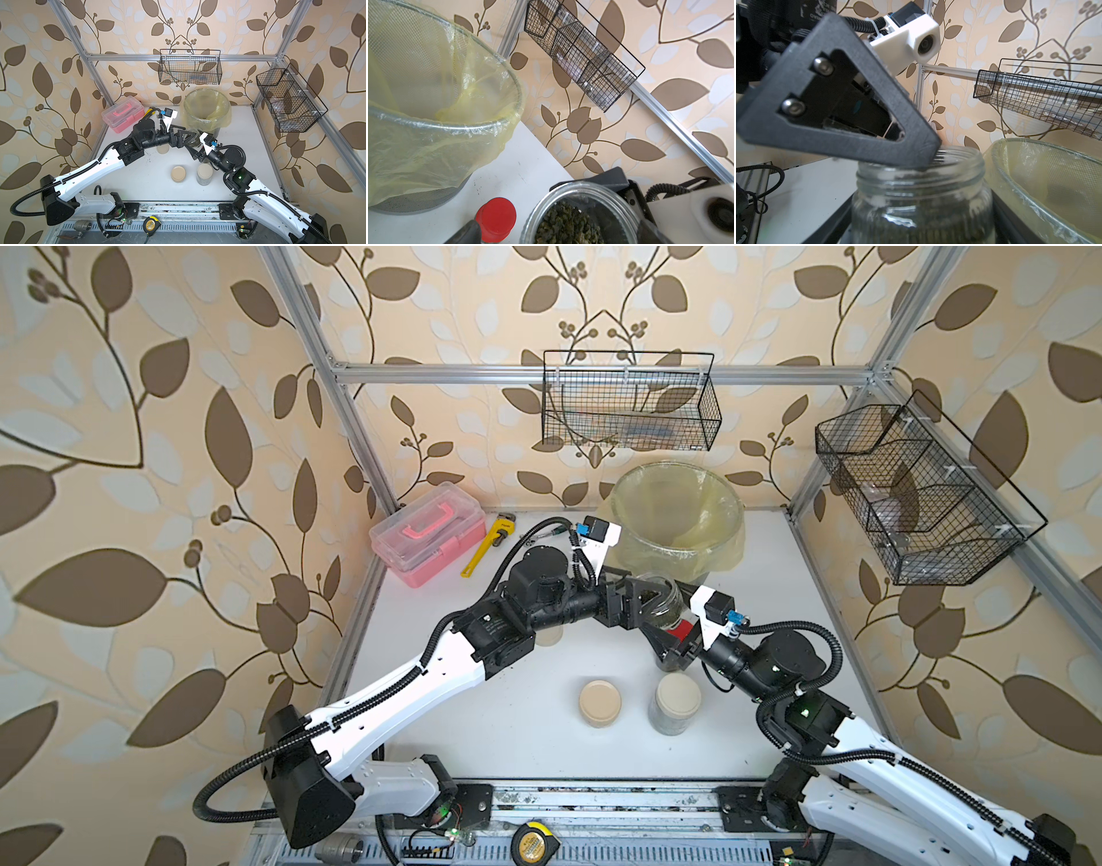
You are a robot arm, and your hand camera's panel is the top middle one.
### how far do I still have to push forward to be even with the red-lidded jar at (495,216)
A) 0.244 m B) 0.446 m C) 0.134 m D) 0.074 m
C) 0.134 m

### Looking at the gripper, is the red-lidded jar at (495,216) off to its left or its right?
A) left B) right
A) left

